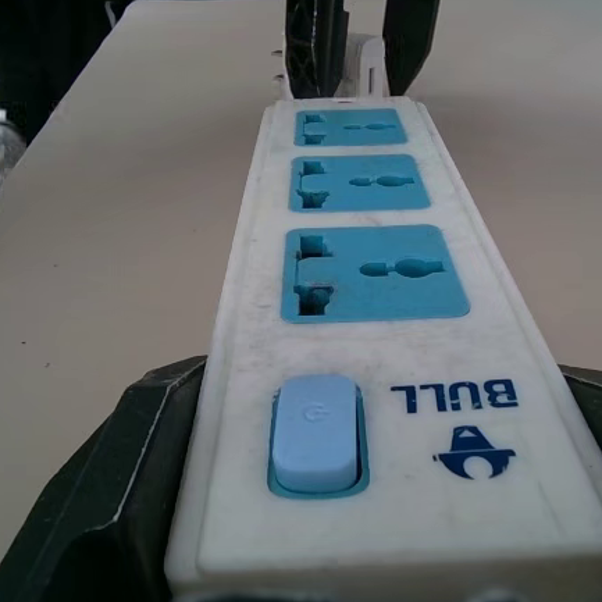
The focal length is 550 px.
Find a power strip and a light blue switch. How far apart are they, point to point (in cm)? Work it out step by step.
Power strip: at (395, 455), depth ≈ 6.9 cm
Light blue switch: at (314, 455), depth ≈ 6.6 cm
Gap in the image plane ≈ 1.0 cm
Depth gap = 6.9 - 6.6 = 0.3 cm
Distance = sqrt(gap in the image plane^2 + depth gap^2) = sqrt(1.0^2 + 0.3^2) = 1.0 cm
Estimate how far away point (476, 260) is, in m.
0.104
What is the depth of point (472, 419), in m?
0.073
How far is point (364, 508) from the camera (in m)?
0.064
